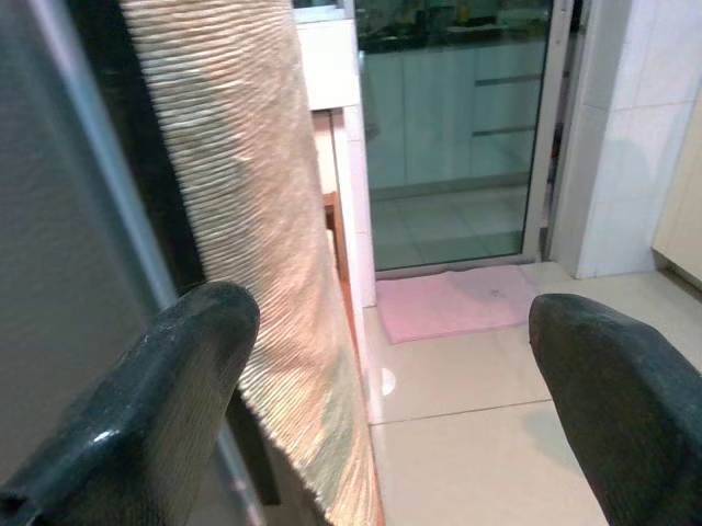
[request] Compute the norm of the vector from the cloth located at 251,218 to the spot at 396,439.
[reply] The actual distance between the cloth located at 251,218 and the spot at 396,439 is close to 93.5 centimeters.
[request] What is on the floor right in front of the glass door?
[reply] It is a pink floor mat.
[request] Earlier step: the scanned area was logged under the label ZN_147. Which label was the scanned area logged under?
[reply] ZN_147
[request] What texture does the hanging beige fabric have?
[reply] Ribbed, with fine ridges
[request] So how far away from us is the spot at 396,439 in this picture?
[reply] Looking through the camera, the spot at 396,439 is about 96.3 centimeters away.
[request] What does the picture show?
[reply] Two black gripper fingers are in front of a tiled floor, with a ribbed beige cloth hanging on the left and a sliding glass door behind a pink mat.
